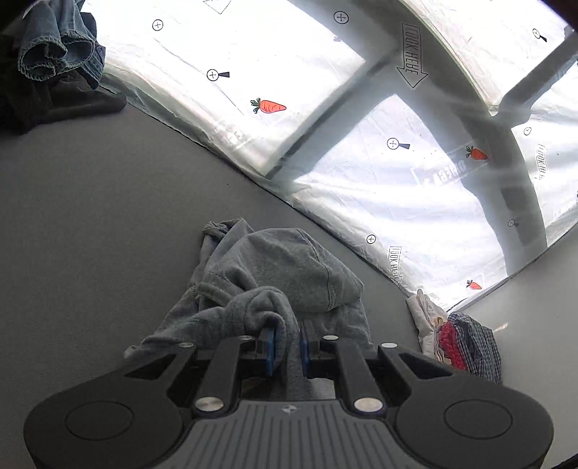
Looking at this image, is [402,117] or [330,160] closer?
[402,117]

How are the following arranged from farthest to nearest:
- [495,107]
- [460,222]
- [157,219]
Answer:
[460,222] → [495,107] → [157,219]

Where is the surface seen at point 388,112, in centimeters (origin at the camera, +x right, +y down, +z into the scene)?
(20.4, -30.9, 45.9)

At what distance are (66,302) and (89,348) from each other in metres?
0.053

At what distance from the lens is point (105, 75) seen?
39.6cm

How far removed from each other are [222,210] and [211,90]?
0.913ft

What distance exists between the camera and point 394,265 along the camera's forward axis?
0.780 meters

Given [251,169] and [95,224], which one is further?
[251,169]

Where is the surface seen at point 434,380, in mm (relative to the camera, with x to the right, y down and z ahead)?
(42, 34, 64)

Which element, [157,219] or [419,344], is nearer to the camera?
[157,219]

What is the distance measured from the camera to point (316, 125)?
500mm

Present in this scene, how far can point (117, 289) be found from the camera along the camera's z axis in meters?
0.249

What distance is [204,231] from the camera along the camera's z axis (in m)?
0.372

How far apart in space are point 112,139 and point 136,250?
236 millimetres

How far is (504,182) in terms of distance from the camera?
20.27 inches

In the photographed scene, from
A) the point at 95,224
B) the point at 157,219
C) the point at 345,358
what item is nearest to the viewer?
the point at 345,358

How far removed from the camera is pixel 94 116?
13.61 inches

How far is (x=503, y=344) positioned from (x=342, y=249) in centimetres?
67.8

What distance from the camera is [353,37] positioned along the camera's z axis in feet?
1.180

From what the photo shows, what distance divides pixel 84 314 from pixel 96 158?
9.94 inches

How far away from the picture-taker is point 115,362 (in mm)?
206

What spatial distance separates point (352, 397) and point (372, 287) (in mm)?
642

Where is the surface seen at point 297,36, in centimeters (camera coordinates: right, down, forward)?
(1.9, -42.4, 37.2)
